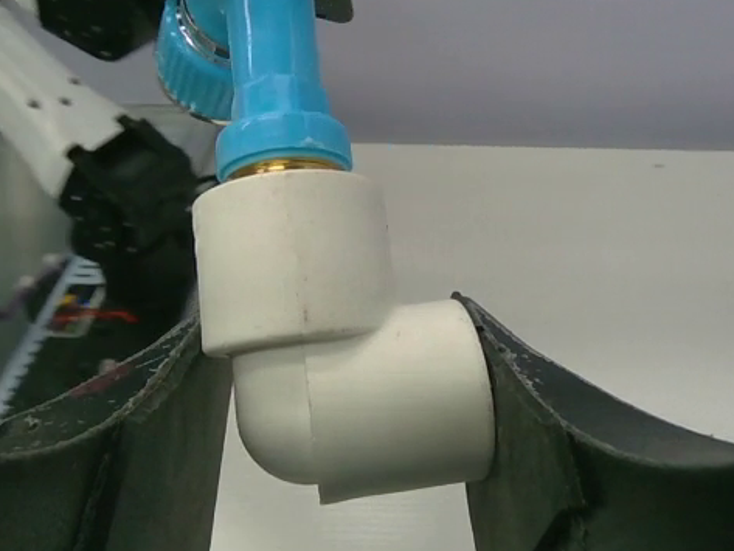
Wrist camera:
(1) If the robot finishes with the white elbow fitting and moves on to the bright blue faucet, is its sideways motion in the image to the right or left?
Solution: Left.
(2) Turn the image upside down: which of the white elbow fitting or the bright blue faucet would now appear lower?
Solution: The bright blue faucet.
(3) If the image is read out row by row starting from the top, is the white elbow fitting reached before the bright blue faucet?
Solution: No.
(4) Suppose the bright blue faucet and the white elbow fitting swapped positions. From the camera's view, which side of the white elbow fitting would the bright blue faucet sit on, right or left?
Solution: Right.
